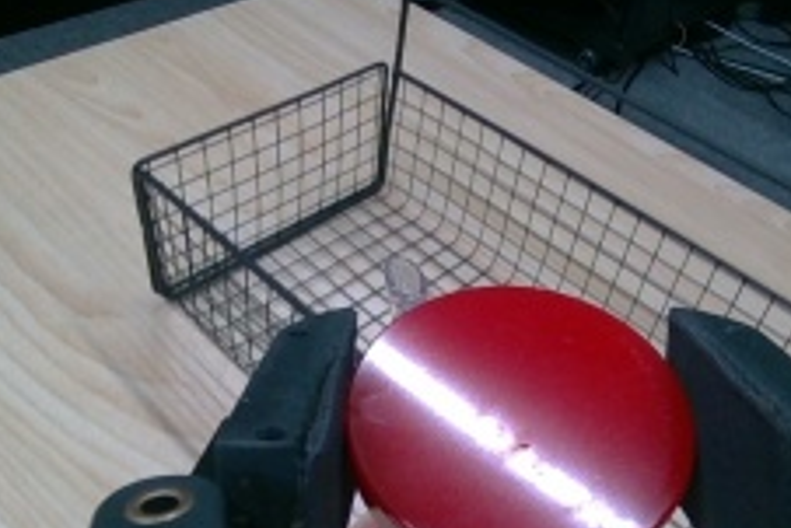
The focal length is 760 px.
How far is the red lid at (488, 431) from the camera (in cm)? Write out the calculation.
Real span ≈ 3.6 cm
Edge pixels: (351, 431), (691, 431)
Span in pixels = 691 - 351 = 340 px
Distance = focal length · real span / span in pixels = 760 · 3.6 / 340 = 8.0 cm
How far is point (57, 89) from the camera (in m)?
0.470
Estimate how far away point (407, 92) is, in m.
0.512
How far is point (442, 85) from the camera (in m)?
0.522
